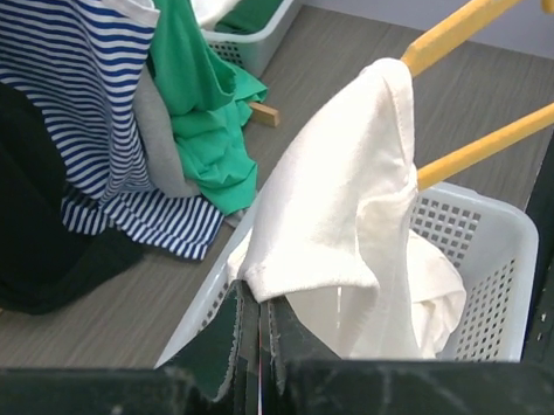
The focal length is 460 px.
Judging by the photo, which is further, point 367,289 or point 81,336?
point 81,336

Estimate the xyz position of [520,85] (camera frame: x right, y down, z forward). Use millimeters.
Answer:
(368, -183, 707)

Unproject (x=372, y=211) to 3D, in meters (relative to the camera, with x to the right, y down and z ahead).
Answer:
(0.034, 0.001, 0.167)

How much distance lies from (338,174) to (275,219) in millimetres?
25

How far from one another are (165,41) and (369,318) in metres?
0.328

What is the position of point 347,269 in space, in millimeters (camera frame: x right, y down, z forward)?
(23, 20, 147)

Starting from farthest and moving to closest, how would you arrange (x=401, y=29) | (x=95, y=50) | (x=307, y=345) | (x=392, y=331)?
(x=401, y=29) > (x=95, y=50) > (x=392, y=331) > (x=307, y=345)

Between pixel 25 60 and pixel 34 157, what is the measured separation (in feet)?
0.269

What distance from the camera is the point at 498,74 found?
2.381ft

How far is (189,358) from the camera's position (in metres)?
0.083

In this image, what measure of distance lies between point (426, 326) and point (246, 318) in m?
0.366

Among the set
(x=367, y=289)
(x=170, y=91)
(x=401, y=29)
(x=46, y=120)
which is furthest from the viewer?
(x=401, y=29)

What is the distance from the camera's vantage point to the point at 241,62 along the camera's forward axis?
70.7cm

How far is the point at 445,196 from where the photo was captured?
461mm

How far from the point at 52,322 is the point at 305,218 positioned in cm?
49.1

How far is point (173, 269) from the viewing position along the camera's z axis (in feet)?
1.821

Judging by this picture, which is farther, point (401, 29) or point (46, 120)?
point (401, 29)

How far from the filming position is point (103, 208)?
0.521m

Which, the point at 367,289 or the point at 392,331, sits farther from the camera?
the point at 392,331

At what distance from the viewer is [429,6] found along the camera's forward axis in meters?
0.814

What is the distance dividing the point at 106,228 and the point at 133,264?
5.8 centimetres

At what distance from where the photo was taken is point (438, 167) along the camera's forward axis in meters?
0.219

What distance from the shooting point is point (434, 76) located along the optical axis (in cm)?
73.5
